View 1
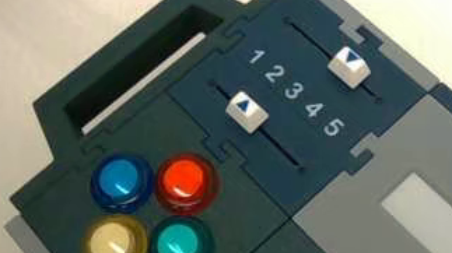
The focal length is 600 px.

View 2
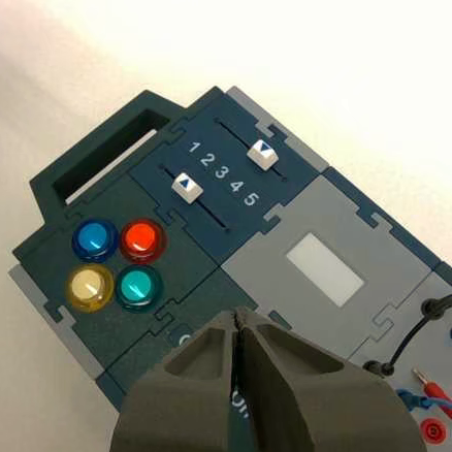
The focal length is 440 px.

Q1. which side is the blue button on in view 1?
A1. left

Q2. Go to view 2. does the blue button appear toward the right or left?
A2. left

